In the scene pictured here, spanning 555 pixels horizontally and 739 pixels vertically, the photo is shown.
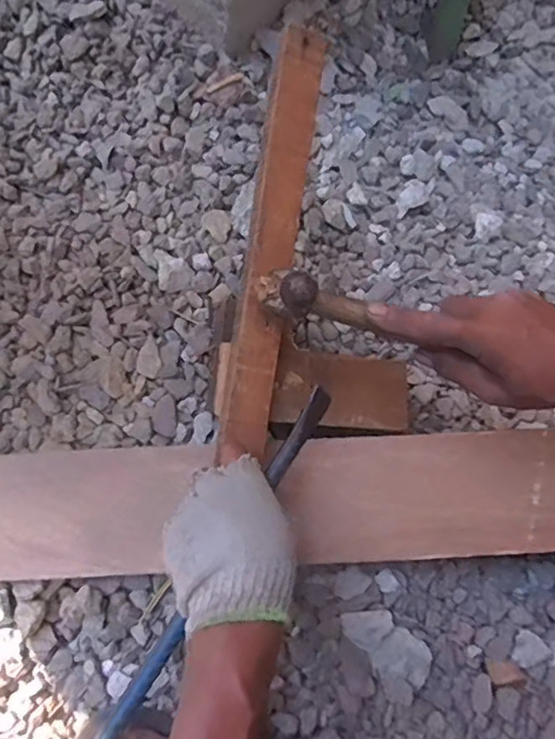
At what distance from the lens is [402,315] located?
1.334ft

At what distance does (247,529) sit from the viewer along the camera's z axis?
1.401ft

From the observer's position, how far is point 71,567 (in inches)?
20.98

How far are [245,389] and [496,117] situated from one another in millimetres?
571

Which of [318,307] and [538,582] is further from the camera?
[538,582]

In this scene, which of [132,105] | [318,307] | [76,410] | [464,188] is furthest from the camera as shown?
[464,188]

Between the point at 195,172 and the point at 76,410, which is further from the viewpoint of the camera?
the point at 195,172

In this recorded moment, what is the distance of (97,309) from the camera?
2.056 feet

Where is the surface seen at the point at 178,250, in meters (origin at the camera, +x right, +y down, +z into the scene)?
(-0.109, -0.130, 0.647)

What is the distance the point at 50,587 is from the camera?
1.789 ft

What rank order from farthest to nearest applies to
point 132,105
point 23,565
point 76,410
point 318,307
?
1. point 132,105
2. point 76,410
3. point 23,565
4. point 318,307

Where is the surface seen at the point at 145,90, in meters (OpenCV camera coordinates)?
(-0.150, -0.318, 0.673)

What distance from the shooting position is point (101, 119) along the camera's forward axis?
671 mm

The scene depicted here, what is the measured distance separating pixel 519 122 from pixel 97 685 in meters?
0.844

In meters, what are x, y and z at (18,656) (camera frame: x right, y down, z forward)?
(-0.239, 0.265, 0.546)

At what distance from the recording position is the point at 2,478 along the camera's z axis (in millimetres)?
537

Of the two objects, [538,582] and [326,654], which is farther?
[538,582]

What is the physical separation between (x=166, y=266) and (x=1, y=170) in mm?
213

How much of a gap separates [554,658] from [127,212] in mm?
660

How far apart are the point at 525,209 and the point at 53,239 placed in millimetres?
583

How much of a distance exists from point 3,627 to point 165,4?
0.676 meters

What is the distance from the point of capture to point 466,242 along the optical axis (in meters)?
0.718

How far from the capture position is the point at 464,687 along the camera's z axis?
1.925ft
